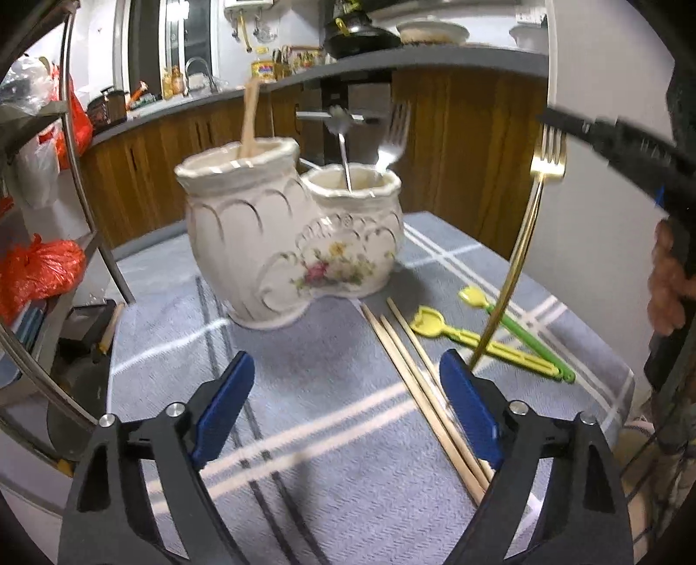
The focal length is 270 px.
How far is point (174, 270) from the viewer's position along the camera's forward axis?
3.706 feet

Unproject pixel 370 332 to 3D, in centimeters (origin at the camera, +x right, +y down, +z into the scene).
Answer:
(2.0, 3.6, 20.5)

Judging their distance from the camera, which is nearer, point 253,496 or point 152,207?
point 253,496

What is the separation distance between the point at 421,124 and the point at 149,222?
4.918ft

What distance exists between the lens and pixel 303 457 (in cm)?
13.0

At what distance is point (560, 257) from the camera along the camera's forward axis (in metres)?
0.26

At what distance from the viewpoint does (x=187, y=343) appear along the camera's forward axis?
0.19 m

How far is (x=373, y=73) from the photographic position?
53.5 cm

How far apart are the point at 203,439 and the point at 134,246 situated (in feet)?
5.68

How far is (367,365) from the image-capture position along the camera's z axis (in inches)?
7.14

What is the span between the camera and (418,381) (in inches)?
6.66

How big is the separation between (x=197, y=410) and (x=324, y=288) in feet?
0.52

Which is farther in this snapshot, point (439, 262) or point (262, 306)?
point (439, 262)

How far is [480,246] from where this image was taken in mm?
300

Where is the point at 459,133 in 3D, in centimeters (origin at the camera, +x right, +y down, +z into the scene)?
(22.0, -29.3, 42.2)

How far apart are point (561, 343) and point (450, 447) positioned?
14.8 centimetres

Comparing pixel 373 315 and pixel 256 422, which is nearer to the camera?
pixel 256 422

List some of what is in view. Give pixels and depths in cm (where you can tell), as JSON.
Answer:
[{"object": "steel fork", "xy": [394, 139], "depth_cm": 21.6}, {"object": "holder", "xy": [287, 244], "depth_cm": 16.1}, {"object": "gold fork", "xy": [524, 244]}]
